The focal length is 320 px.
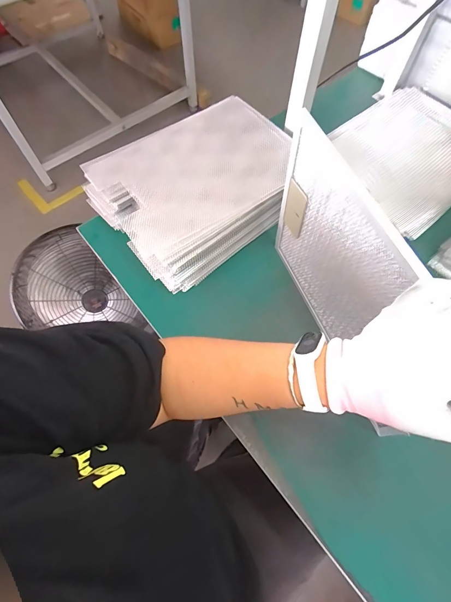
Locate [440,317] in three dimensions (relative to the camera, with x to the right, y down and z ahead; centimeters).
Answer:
(15.6, 1.2, 23.2)

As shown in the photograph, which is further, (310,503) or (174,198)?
(310,503)

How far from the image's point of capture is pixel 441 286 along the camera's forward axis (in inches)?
9.46

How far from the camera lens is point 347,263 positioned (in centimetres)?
36.5

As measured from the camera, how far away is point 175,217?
20.16 inches

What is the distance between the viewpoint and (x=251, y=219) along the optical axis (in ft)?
1.780

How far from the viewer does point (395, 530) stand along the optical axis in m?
0.535

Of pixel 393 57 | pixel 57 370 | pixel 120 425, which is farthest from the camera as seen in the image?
pixel 393 57

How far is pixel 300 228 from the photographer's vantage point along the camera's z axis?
457mm

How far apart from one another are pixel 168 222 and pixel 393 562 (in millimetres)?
644

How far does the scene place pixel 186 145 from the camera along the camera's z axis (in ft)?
1.927

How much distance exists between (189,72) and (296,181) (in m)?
1.621

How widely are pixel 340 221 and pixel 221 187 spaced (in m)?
0.253

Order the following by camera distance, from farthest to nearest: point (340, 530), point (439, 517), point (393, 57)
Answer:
point (393, 57) > point (340, 530) > point (439, 517)

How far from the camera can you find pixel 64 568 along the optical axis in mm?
195

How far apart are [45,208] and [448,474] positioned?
1.804m

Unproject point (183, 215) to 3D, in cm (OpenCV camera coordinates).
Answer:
(-6.8, -13.7, 51.4)

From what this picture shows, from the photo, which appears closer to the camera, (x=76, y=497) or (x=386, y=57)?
(x=76, y=497)

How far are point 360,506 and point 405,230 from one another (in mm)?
508

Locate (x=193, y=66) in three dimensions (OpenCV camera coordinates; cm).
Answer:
(-16.5, -120.9, 165.1)

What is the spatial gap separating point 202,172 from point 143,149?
13.3 centimetres

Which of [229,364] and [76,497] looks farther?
[229,364]

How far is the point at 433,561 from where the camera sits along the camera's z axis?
483 millimetres
